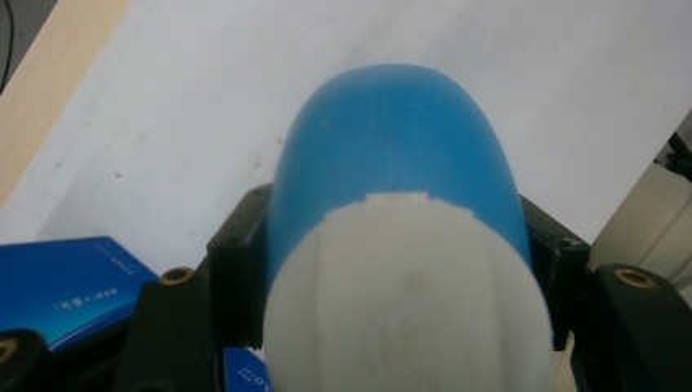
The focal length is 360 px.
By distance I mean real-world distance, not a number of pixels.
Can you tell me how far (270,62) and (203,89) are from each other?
72 millimetres

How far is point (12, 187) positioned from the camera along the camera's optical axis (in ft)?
1.240

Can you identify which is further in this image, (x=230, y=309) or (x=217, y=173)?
(x=217, y=173)

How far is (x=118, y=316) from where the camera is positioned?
272 mm

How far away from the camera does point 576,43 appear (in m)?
0.314

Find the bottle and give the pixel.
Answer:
(399, 154)

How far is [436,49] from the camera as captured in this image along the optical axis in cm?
32.7

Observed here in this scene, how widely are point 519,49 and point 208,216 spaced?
332 millimetres

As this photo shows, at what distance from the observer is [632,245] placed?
0.427 meters

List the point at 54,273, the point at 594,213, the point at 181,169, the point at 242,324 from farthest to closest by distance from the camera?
1. the point at 181,169
2. the point at 594,213
3. the point at 54,273
4. the point at 242,324

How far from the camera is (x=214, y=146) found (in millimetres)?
349

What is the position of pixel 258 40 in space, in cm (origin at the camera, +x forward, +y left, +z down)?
(34.5, 8.6, -15.3)

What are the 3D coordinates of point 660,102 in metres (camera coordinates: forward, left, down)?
(0.307, -0.274, -0.082)

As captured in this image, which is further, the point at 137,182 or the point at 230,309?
the point at 137,182

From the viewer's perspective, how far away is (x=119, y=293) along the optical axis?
0.971ft

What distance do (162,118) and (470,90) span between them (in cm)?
30.2

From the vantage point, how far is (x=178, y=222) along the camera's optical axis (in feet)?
1.158

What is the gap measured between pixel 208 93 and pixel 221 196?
0.103 meters
